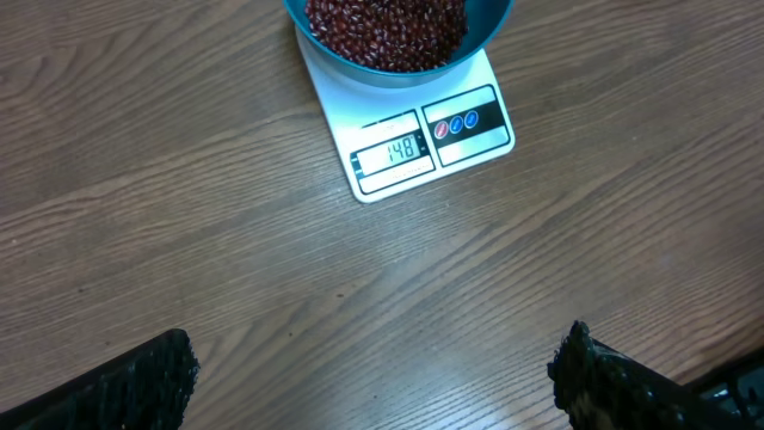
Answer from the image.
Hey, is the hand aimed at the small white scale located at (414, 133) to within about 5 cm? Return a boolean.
True
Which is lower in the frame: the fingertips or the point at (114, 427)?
The point at (114, 427).
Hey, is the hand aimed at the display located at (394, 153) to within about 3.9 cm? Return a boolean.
True
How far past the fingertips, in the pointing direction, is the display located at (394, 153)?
About 25 cm.
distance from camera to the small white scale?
About 34 cm.
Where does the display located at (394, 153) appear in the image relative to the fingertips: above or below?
Above.
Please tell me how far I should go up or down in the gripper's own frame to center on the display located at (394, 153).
3 cm down.
